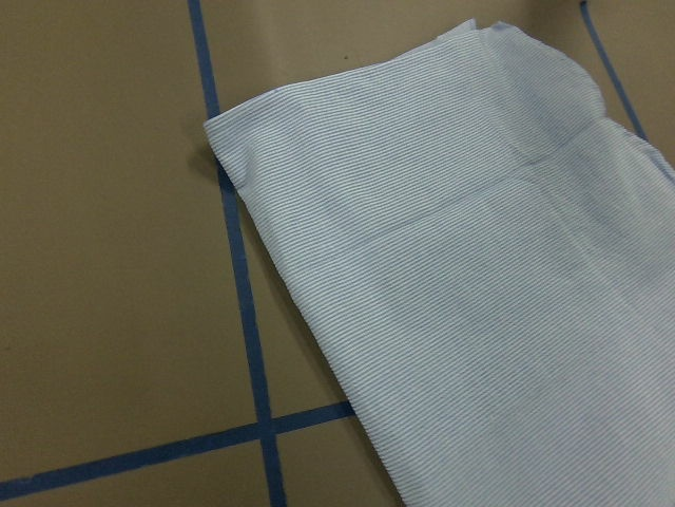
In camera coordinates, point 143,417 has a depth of 289mm.
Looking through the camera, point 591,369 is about 361mm away.
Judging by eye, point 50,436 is 275mm from the camera.
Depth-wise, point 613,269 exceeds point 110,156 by 59mm.
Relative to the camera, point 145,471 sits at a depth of 279mm.
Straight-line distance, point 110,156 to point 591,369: 377mm.
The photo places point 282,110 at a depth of 362mm.
